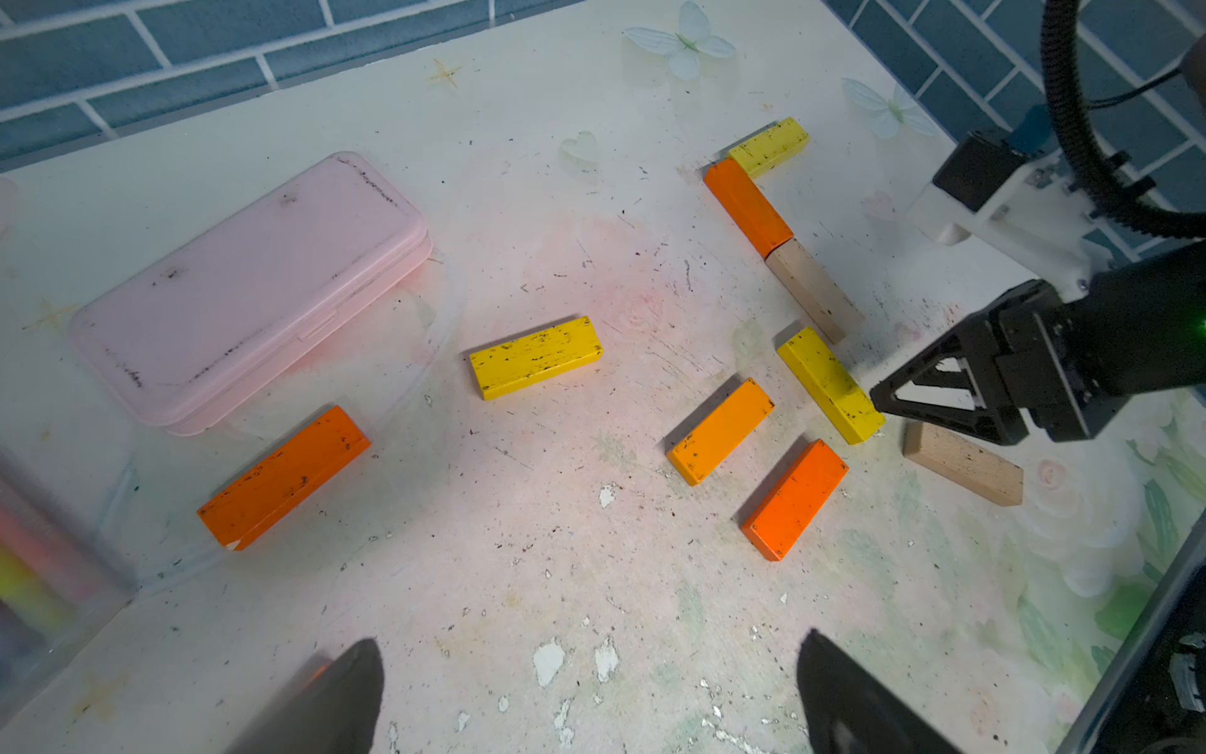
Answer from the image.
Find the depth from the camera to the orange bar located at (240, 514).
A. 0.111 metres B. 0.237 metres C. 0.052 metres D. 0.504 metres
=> B
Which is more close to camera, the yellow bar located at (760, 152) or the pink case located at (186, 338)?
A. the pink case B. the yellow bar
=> A
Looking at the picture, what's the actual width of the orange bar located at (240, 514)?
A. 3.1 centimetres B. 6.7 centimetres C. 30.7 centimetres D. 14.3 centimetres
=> A
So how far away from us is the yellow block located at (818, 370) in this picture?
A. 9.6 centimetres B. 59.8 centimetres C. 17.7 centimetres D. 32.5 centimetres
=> D
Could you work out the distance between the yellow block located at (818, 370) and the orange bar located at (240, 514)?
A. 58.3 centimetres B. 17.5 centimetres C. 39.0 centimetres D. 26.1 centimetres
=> C
